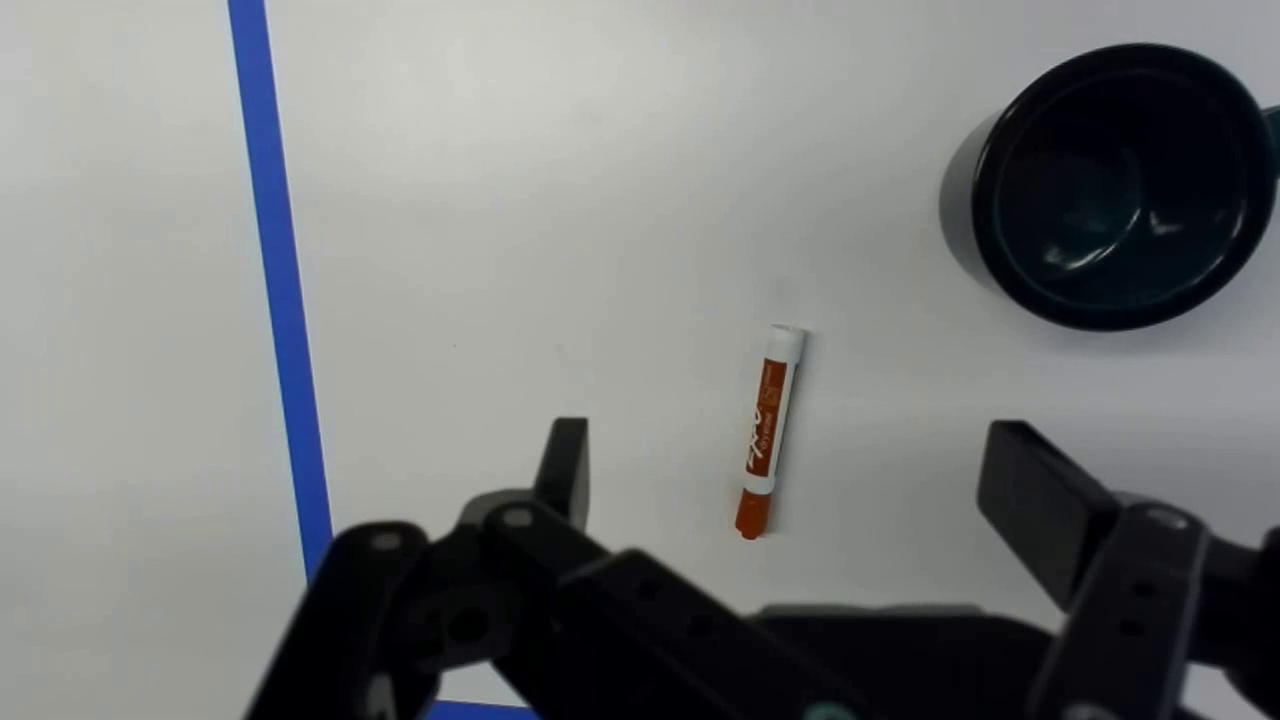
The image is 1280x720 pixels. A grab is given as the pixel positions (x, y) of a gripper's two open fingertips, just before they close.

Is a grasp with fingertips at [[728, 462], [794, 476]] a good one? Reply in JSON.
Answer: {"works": true}

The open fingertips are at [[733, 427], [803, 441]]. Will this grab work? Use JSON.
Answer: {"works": true}

